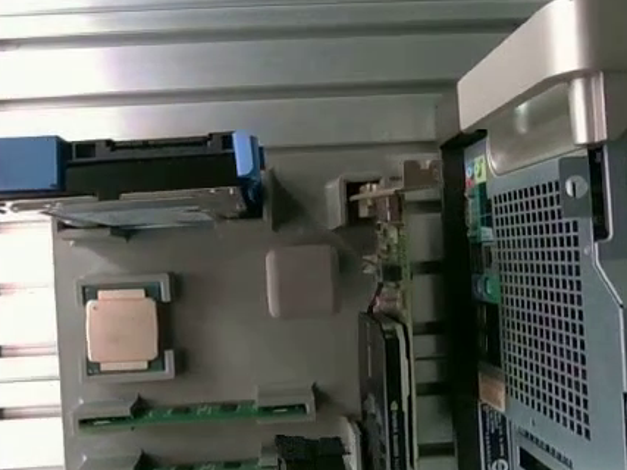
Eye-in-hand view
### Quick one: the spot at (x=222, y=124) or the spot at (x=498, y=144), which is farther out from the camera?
the spot at (x=222, y=124)

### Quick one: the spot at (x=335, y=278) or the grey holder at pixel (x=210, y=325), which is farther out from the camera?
the grey holder at pixel (x=210, y=325)

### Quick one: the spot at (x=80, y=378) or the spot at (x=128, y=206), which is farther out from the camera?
the spot at (x=80, y=378)

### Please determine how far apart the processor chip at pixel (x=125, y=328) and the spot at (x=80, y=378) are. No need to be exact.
approximately 0.05 m

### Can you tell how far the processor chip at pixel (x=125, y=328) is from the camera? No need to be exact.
approximately 0.34 m

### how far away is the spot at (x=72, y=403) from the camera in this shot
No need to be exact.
approximately 0.35 m

